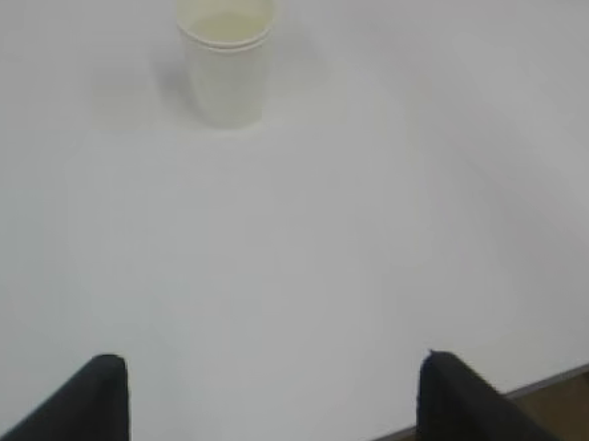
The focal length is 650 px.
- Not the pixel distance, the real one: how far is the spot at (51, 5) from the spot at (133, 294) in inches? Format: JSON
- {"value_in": 12}
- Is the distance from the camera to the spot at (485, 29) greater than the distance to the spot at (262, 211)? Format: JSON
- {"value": true}
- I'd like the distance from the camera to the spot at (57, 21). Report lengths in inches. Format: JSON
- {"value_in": 21}
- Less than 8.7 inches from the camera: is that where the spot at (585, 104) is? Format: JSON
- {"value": false}
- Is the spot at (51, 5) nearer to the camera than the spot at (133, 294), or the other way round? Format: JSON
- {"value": "spot at (133, 294)"}
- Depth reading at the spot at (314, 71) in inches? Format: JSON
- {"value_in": 21}
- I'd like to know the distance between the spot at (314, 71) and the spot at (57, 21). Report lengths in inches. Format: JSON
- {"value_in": 9}
